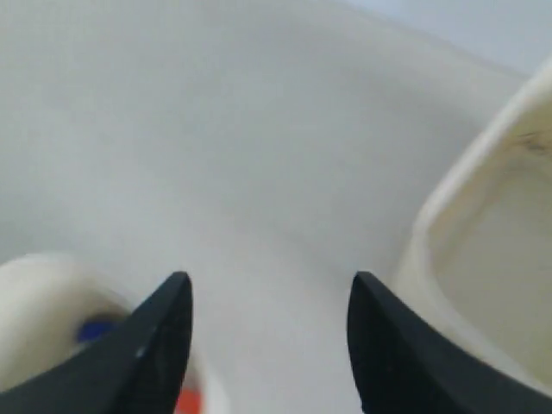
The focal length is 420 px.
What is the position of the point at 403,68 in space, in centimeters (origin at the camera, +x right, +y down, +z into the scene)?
(14.8, -13.8, 49.1)

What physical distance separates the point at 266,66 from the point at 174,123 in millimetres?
130

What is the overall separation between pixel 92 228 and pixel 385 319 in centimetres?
39.5

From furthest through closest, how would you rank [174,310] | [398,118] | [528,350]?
[398,118] > [528,350] > [174,310]

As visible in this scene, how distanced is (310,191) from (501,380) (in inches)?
14.13

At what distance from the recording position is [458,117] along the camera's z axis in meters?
0.454

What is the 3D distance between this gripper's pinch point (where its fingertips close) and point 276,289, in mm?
271

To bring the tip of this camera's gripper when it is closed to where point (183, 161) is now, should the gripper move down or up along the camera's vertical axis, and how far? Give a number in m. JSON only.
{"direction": "up", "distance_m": 0.061}

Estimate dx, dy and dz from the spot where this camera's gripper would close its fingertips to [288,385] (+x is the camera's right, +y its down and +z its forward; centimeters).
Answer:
(1.2, 12.8, 22.8)

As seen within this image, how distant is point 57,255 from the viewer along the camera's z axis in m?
0.417

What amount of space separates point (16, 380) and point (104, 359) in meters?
0.341

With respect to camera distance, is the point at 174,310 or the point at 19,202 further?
the point at 19,202

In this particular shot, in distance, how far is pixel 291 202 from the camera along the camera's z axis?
424 mm

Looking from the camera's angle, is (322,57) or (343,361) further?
(322,57)

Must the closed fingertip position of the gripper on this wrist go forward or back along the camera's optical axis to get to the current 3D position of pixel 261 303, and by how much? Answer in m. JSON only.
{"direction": "forward", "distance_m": 0.260}

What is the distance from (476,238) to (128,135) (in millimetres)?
374

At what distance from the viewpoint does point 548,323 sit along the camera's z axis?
349 mm

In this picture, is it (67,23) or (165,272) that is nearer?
(165,272)

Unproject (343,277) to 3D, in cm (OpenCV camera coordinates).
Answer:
(6.2, 8.0, 38.4)

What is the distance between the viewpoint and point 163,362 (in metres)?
0.090

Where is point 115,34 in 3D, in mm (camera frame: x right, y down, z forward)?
(-210, -203, 564)

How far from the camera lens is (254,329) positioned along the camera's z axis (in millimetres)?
370

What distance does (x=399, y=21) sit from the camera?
20.37 inches

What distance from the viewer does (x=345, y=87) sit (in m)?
0.486

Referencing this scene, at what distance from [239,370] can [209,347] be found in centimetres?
3.3

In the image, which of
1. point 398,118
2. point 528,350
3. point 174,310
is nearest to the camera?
point 174,310

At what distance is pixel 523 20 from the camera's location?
0.428 meters
